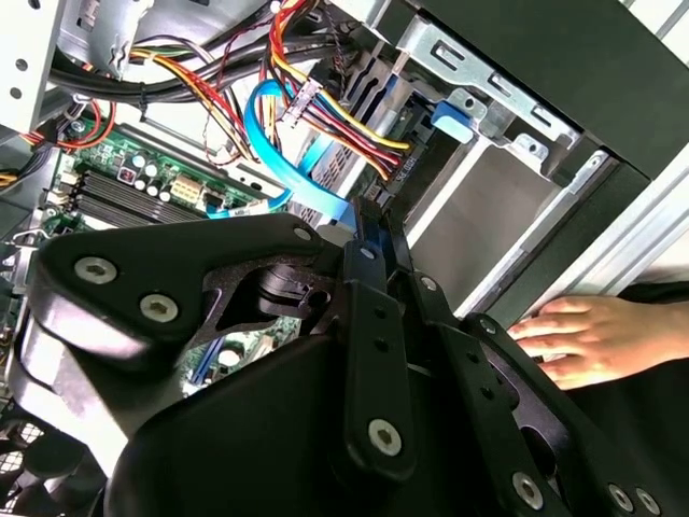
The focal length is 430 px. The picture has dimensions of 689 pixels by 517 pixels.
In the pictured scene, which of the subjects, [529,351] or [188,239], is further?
[529,351]

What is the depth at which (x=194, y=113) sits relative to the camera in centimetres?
30.0

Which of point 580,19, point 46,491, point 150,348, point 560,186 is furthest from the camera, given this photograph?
point 46,491

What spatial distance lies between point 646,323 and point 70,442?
539 millimetres

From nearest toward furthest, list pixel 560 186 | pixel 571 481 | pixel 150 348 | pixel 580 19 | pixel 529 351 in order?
pixel 150 348
pixel 571 481
pixel 580 19
pixel 560 186
pixel 529 351

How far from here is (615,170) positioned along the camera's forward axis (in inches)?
6.73

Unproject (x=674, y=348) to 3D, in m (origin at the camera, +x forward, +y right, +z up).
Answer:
(0.423, 0.333, -0.092)

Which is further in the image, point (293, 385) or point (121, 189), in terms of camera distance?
point (121, 189)

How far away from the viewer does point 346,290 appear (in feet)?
0.326

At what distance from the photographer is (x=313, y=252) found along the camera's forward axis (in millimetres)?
110

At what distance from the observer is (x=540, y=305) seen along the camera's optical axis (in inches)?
17.58

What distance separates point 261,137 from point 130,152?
0.190 m

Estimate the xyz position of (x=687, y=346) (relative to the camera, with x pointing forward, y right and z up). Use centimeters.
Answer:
(42.0, 34.4, -9.0)

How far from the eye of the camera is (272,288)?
0.108m

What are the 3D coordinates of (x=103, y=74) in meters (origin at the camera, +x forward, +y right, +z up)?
(0.235, -0.134, 0.101)

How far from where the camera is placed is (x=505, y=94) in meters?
0.154

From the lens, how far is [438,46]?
143 mm

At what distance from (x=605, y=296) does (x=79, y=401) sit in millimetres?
498

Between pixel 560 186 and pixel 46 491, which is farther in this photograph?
pixel 46 491

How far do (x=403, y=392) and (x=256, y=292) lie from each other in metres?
0.048

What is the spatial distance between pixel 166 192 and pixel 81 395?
0.264m

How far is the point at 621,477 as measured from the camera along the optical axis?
0.084m

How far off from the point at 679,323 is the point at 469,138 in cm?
40.5
